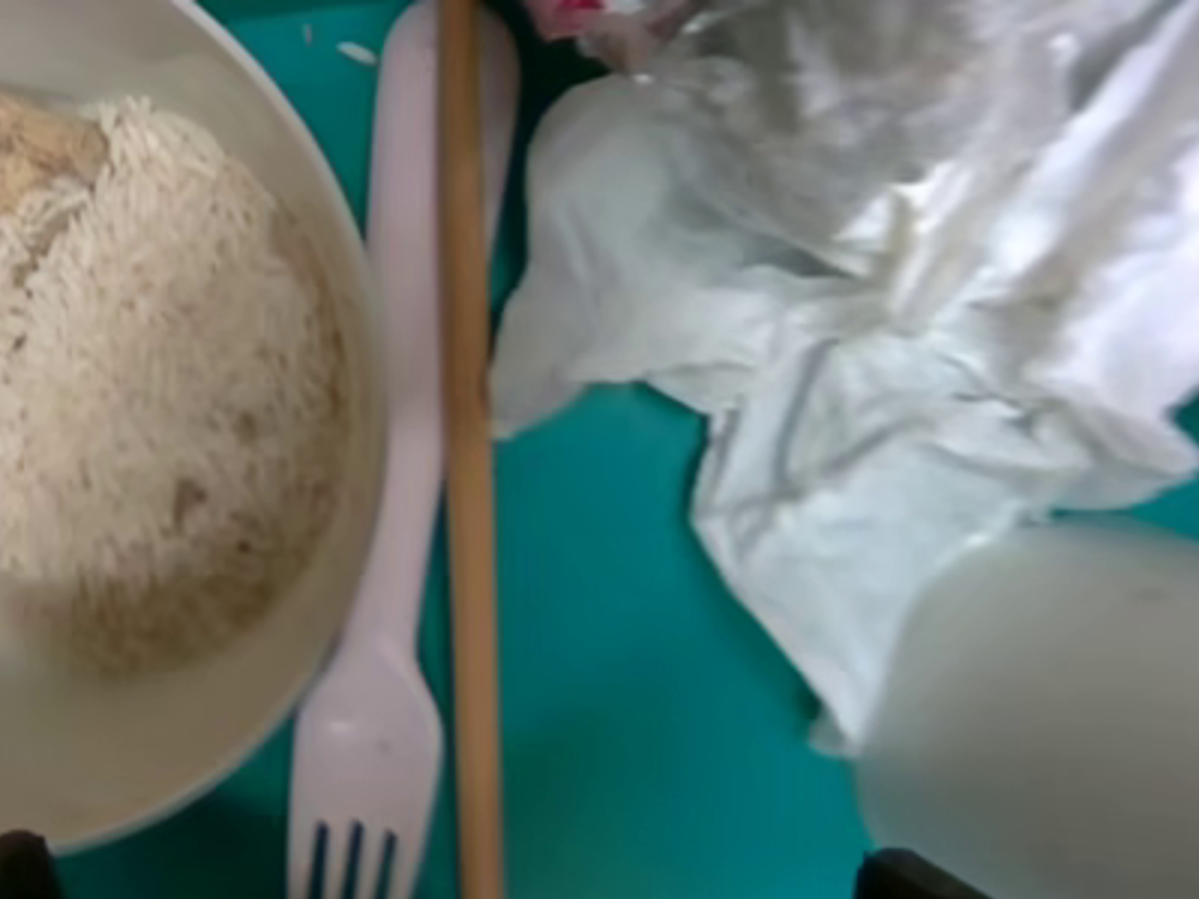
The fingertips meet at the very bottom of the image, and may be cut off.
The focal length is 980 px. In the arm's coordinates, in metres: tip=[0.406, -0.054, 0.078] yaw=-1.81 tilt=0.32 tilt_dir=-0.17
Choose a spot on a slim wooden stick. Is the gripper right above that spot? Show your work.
Slim wooden stick: pixel (460, 73)
Where the gripper would land: (463, 687)
Error right in the image: about -0.001 m
Error up in the image: about 0.097 m
Image right, in the arm's axes = (cos(yaw), sin(yaw)) = (cos(-1.81), sin(-1.81)) = (-0.237, -0.972)
Image up, in the arm's axes = (-sin(yaw), cos(yaw)) = (0.972, -0.237)
Move = error right * image right + error up * image up = -0.001 * (-0.237, -0.972) + 0.097 * (0.972, -0.237) = (0.095, -0.022) m
Goal = tip + move = (0.406, -0.054) + (0.095, -0.022) = (0.501, -0.076) m
Length of the move = sqrt(0.095^2 + (-0.022)^2) = 0.098 m
Lined up (within 0.02 m)? 0.098 >= 0.02, so no
